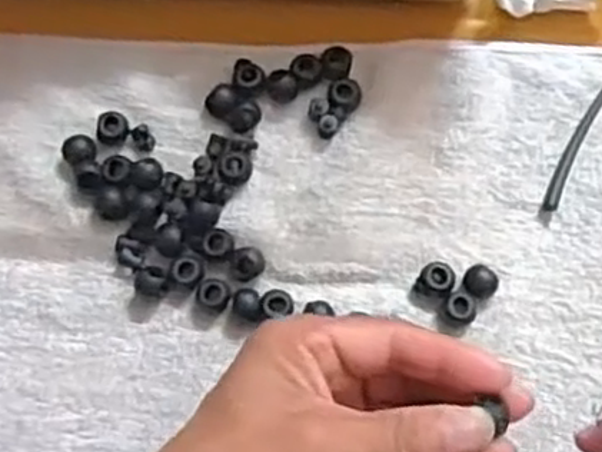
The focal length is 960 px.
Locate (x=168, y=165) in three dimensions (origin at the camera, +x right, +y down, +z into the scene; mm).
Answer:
(-61, -28, 438)

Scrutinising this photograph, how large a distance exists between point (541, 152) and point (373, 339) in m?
0.155

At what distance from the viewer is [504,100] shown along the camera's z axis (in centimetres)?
45.3

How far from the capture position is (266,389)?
0.334 meters

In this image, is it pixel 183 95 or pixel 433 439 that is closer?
pixel 433 439

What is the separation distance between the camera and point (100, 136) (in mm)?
439

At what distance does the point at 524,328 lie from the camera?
1.409 ft

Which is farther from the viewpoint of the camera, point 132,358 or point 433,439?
point 132,358

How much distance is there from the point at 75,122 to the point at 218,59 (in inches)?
2.87

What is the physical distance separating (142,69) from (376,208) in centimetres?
12.9

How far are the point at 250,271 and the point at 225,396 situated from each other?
100 mm

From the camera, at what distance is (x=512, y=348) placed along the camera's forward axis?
427 millimetres

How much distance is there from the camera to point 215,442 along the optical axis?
318mm

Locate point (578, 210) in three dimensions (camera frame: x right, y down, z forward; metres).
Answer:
(0.128, -0.007, 0.444)

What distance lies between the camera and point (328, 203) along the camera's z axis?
441 millimetres

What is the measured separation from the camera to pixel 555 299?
0.434 metres

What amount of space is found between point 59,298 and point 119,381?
47 millimetres

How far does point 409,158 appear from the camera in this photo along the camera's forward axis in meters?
0.448

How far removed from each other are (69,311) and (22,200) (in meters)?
0.056

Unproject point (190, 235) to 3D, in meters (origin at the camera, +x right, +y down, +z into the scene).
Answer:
(-0.049, 0.004, 0.429)
